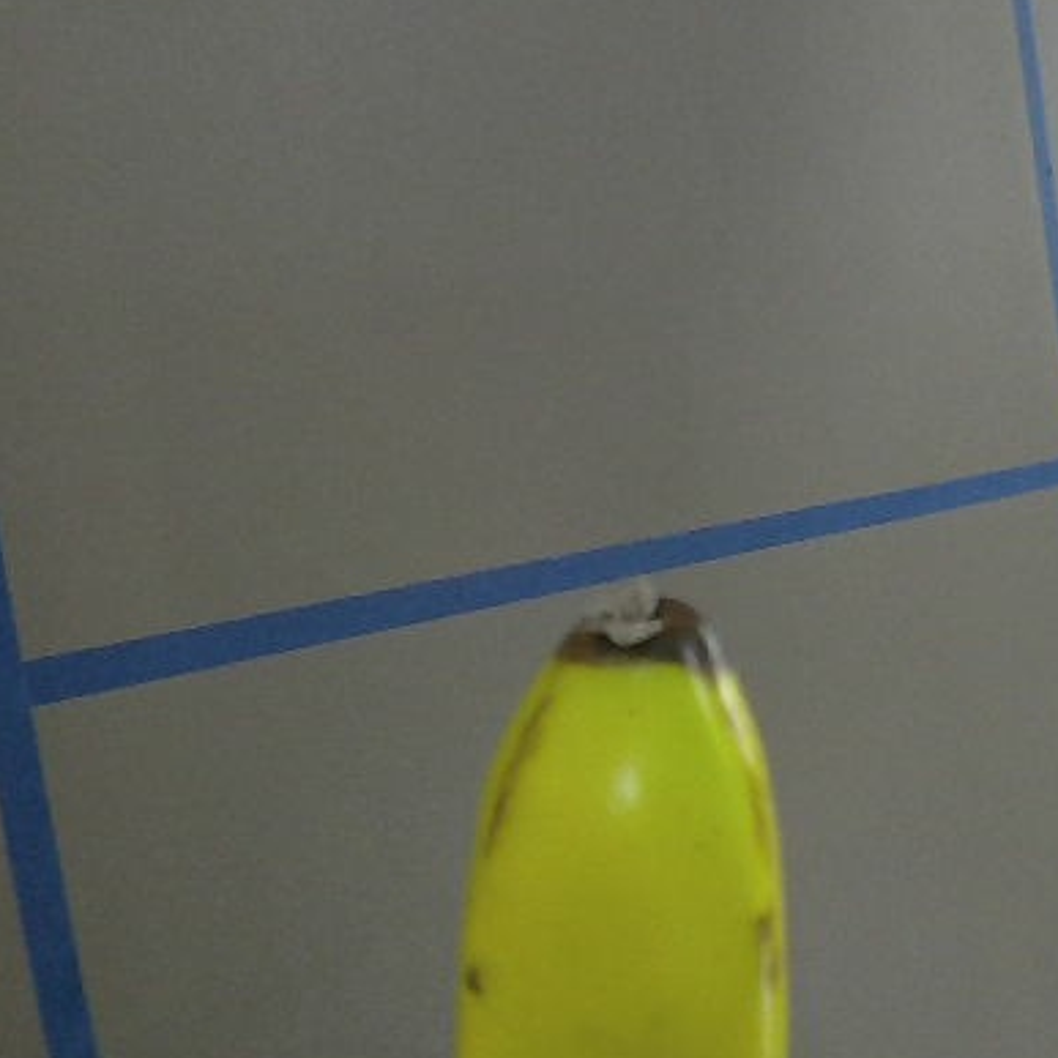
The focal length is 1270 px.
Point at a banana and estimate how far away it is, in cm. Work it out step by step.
Position in the image: (624, 919)
Edges: (468, 903), (780, 903)
Apparent size = 780 - 468 = 312 px
Actual size ~ 3.2 cm
Depth = focal length * actual size / apparent size = 1270 * 3.2 / 312 = 13.0 cm
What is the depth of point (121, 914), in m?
0.278
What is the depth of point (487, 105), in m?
0.336
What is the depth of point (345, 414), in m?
0.311
